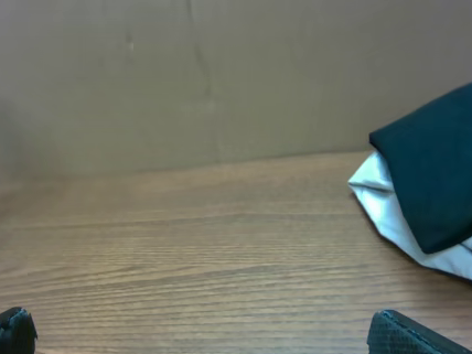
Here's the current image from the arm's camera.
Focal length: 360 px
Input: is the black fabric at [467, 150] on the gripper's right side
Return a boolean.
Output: True
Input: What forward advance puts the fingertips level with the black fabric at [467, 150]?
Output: 215 millimetres
